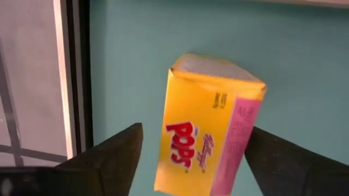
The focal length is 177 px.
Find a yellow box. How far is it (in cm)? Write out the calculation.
Position in the image: (207, 125)
Endpoints: (162, 120), (249, 137)
Span in the image = √((249 - 162)² + (137 - 120)²) = 89 px
Actual span ≈ 4.1 cm
Depth = focal length · actual span / span in the image = 177 · 4.1 / 89 = 8.2 cm
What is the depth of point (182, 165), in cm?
8.9
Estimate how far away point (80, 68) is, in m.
0.193
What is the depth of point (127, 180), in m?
0.083
